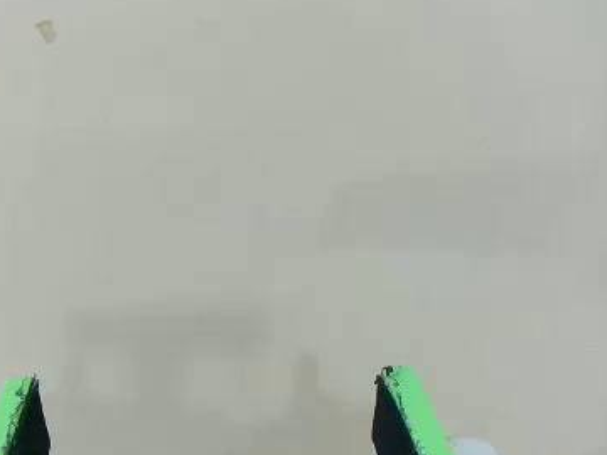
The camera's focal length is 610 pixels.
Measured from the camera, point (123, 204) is 25.2 centimeters away.
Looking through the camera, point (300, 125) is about 25.9 centimeters away.
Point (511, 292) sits 25.5 centimeters from the camera.
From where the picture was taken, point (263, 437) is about 24.4 centimeters away.
